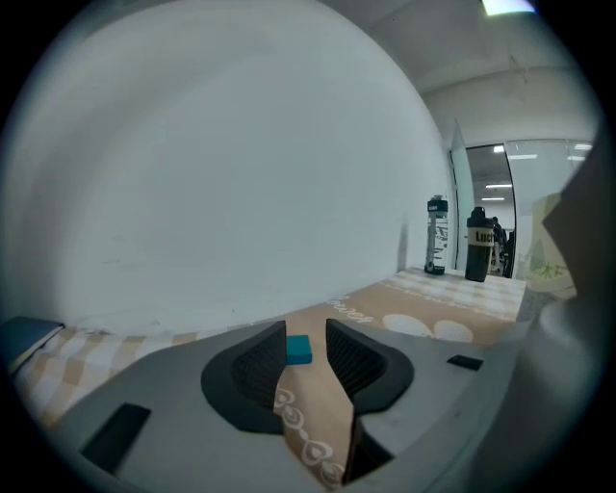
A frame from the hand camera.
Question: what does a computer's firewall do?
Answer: it filters network traffic and blocks connections that aren't allowed.

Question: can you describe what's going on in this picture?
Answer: a gripper with two black ribbed fingers is reaching over a table covered with a patterned tan and white cloth, with a small teal block between the fingers. a plain white wall fills most of the background. off to the right there are a couple of bottles and a doorway into another room.

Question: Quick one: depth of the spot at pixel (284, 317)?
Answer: about 23.8cm

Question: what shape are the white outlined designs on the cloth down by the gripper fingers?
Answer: they're heart shapes.

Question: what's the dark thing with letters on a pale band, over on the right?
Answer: a dark drink bottle

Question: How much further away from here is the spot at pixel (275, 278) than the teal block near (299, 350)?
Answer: about 8.1cm

